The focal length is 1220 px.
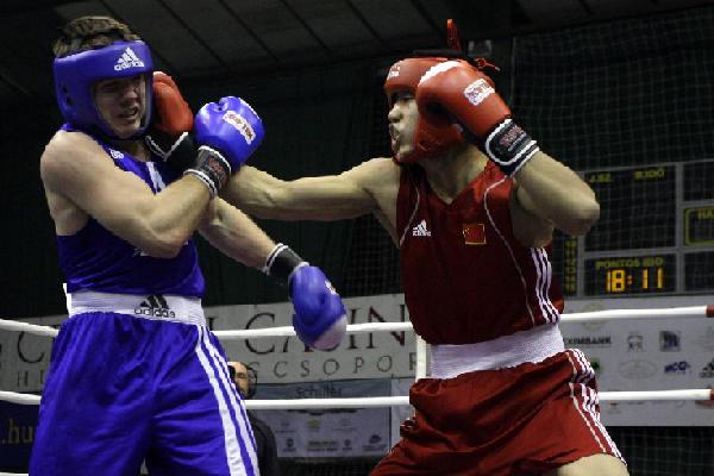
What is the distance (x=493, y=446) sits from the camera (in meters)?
2.57

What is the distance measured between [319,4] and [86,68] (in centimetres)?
627

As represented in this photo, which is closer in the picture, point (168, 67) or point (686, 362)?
point (686, 362)

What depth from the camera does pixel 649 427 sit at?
7.34 m

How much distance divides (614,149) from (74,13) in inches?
165

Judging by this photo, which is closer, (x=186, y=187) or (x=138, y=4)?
(x=186, y=187)

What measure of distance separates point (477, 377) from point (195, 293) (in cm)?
63

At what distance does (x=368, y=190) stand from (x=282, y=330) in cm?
139

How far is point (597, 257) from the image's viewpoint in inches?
291

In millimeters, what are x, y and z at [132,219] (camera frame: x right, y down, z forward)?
(-435, -36, 2359)

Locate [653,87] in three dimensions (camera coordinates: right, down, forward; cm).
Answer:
(195, -99, 798)

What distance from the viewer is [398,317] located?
795 centimetres

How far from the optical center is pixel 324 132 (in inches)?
358

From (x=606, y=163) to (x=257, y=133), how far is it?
548cm

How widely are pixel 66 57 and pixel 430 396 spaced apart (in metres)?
1.06

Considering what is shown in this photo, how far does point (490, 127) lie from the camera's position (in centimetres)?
246

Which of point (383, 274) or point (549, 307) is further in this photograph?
point (383, 274)

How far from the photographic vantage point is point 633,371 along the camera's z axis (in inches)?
284

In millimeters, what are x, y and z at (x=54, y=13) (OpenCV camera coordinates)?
(-2315, -1715, 9305)

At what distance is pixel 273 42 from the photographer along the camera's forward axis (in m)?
9.26

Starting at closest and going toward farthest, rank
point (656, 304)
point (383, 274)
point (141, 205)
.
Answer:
point (141, 205), point (656, 304), point (383, 274)

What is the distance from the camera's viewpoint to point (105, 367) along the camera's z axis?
7.82 feet

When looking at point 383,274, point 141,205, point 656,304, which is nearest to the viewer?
point 141,205
